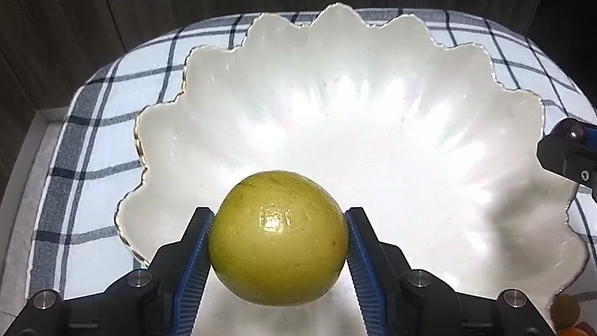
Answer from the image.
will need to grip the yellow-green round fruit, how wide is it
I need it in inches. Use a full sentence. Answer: In reality, the yellow-green round fruit is 1.7 inches wide.
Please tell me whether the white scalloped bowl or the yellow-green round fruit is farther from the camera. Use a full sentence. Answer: Of the white scalloped bowl and the yellow-green round fruit, the camera is farther from the white scalloped bowl.
